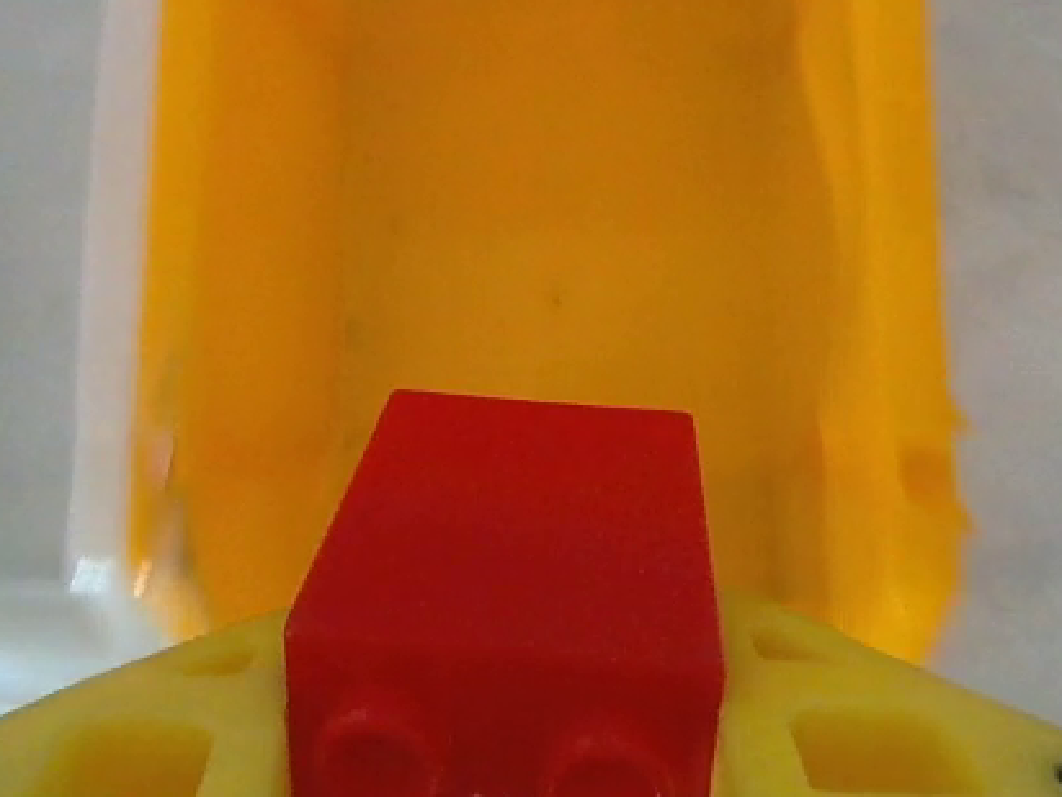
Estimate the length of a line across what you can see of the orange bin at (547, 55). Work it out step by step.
Physical span ≈ 11.9 cm
Edges: (155, 143), (930, 171)
Span in pixels = √((930 - 155)² + (171 - 143)²) = 776 px
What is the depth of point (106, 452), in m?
0.16
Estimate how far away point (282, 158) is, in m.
0.20
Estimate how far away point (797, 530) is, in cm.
20.5
